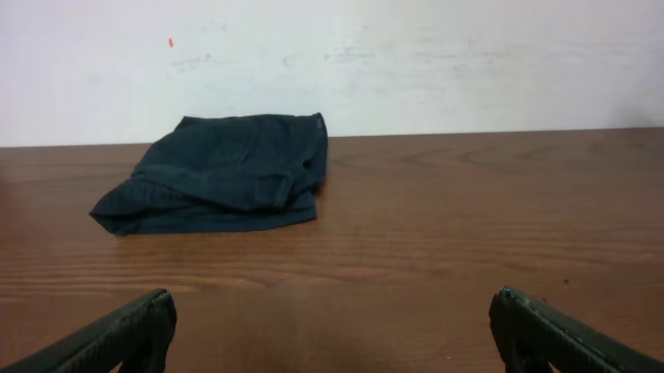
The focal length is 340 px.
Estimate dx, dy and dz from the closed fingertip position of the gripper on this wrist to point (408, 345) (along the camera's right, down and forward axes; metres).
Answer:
(0.059, 0.091, 0.170)

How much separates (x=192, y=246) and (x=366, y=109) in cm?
36.9

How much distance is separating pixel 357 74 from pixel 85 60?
0.427m

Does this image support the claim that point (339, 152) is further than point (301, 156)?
Yes

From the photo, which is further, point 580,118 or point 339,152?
point 580,118

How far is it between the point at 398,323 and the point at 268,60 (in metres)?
0.439

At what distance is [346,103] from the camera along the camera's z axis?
0.582 metres

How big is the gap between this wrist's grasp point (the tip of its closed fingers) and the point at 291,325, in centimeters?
20.5

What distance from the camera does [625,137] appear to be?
620 millimetres

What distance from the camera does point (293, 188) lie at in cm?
39.3

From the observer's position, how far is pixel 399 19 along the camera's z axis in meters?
0.524

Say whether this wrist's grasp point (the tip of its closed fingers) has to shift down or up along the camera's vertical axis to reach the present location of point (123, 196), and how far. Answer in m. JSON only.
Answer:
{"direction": "up", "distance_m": 0.024}

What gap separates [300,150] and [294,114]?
0.423 feet

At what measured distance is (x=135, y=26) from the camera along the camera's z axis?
1.642 feet

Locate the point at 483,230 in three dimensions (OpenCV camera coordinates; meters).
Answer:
(0.172, 0.050, 0.386)

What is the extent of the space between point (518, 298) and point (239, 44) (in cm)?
54.3

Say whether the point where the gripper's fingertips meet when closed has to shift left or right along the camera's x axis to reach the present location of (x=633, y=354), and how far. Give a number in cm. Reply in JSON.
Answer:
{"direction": "right", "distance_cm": 5.4}

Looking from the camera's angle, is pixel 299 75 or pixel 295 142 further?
pixel 299 75

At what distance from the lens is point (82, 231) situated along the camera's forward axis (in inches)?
15.02

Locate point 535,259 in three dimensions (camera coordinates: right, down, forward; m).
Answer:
(0.209, 0.075, 0.347)

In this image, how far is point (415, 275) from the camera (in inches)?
12.93

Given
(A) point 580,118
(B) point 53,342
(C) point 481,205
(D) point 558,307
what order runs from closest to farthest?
(B) point 53,342, (D) point 558,307, (C) point 481,205, (A) point 580,118

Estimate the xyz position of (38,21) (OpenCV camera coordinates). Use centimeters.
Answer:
(-43.2, -24.3, 48.8)

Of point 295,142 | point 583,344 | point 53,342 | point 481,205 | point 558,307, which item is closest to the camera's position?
point 583,344

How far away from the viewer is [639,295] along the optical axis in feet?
1.008

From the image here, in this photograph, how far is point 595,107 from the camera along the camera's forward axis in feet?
2.025

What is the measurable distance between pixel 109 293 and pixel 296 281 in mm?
171
